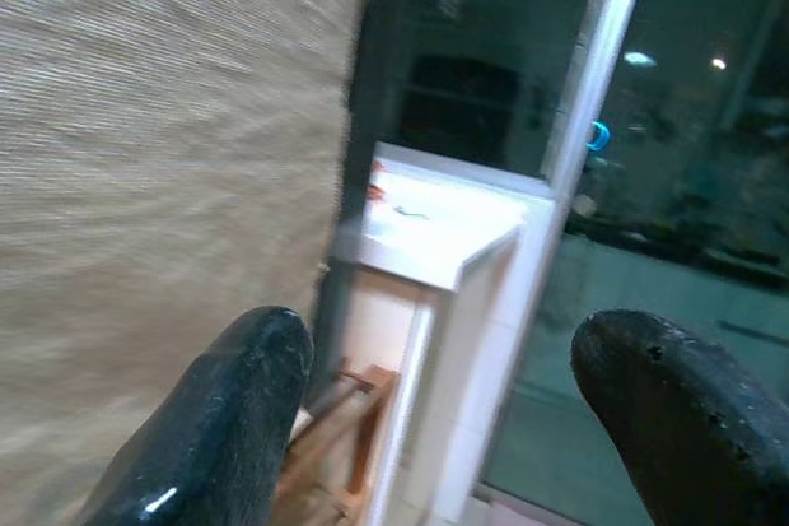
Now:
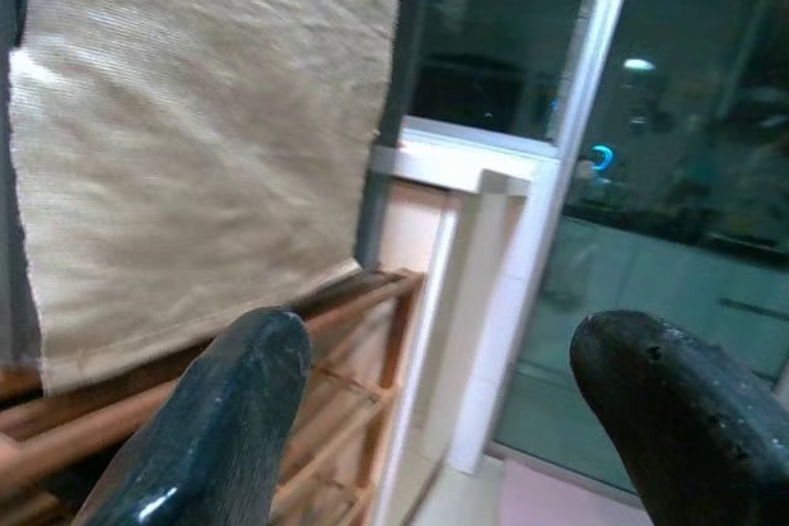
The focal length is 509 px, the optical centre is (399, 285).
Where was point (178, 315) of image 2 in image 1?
out of view
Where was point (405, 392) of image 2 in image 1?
[380, 489]
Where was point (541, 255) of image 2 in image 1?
[530, 290]
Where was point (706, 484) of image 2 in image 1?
on the gripper
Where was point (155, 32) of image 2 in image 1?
out of view
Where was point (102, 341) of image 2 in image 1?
out of view
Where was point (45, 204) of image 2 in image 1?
out of view
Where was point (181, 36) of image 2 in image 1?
out of view
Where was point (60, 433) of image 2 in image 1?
out of view
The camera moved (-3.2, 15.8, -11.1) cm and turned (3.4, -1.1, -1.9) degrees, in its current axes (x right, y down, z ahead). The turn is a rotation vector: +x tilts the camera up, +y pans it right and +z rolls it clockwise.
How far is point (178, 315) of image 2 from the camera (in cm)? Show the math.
Match in image 1: out of view, so can't triangulate
Depth by eye ≈ 31.5 cm
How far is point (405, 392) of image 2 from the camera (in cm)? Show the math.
Match in image 1: (380, 489)
Lens distortion: small
Corrected for the turn = (380, 489) rotated by (-3.4, 1.1, 1.9) degrees = (382, 524)
Parallax in y = 524 - 392 = 132 px
Pixels from centre = 524 - 285 = 239 px
Depth = (focal length * move down - pixels from centre * move ahead) / parallax = (509 * 15.8 - 239 * (-11.1)) / 132 = (8042.2 - (-2652.9)) / 132 = 10695.1 / 132 = 81.0 cm
